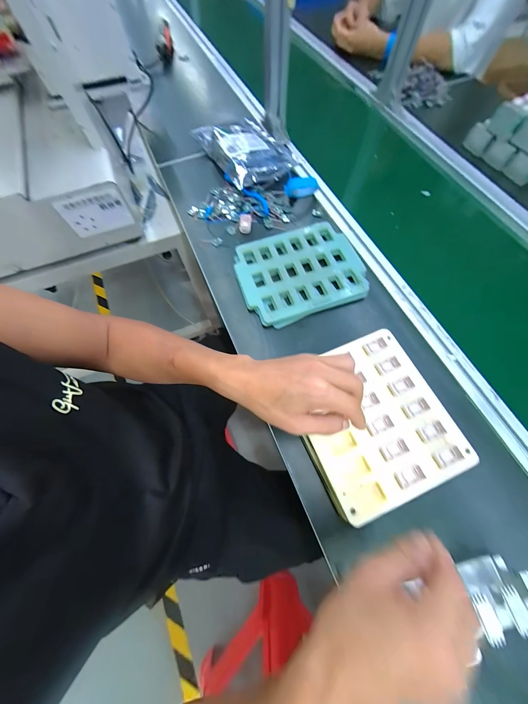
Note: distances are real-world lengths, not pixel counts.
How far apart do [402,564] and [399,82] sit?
100.4cm

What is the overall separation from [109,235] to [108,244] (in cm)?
3.8

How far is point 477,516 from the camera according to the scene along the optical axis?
32.7 centimetres

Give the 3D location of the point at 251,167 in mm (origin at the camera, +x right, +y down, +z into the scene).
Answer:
(-28, -416, 541)

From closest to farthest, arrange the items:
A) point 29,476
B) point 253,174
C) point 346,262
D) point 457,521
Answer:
1. point 29,476
2. point 457,521
3. point 346,262
4. point 253,174

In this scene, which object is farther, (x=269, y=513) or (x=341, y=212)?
(x=341, y=212)

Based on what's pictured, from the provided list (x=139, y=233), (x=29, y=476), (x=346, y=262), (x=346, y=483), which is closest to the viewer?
(x=29, y=476)

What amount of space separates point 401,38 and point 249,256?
635 mm

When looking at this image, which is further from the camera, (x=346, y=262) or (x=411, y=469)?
(x=346, y=262)

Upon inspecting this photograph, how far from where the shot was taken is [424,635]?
0.543 feet

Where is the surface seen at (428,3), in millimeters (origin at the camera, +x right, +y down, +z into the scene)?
(355, -752, 518)

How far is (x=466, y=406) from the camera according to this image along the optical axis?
377 mm

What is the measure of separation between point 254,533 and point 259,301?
0.424m

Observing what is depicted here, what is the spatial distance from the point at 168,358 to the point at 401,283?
0.427 m

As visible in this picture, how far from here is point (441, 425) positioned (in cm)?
30.4

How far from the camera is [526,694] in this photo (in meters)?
0.259

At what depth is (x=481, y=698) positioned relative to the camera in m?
0.260

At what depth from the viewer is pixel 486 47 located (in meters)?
0.712

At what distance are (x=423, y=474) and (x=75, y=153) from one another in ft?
2.764

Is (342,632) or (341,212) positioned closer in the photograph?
(342,632)

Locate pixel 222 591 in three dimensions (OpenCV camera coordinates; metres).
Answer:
(-0.133, 0.777, 0.778)

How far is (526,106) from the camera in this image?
507 mm

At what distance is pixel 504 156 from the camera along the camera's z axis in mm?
555
